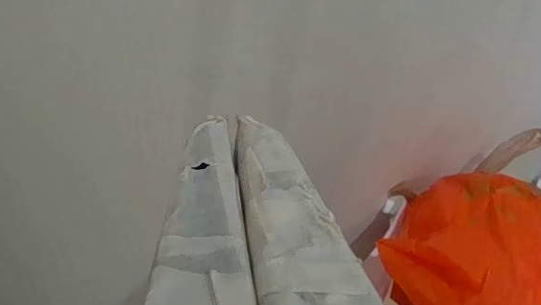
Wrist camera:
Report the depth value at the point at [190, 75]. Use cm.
Approximately 40.4 cm.

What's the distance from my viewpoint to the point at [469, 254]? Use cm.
Approximately 58.0 cm.

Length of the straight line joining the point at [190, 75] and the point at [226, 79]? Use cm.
Approximately 3.2 cm.

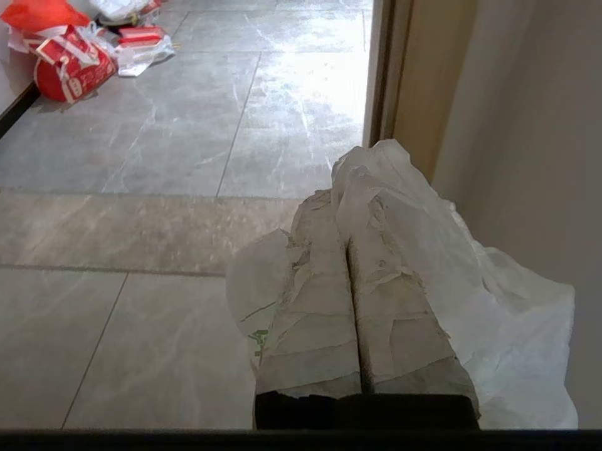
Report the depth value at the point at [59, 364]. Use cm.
Approximately 78.7 cm.

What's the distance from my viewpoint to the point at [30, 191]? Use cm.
Approximately 111.9 cm.

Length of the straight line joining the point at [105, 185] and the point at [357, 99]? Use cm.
Approximately 82.6 cm.

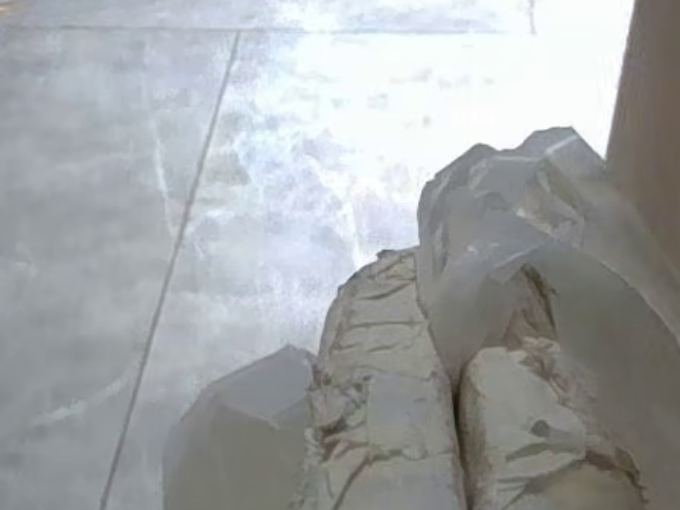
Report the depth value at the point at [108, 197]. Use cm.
Approximately 116.4 cm.

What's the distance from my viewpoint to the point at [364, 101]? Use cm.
Approximately 127.6 cm.

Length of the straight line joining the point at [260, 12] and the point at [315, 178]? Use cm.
Approximately 37.8 cm.

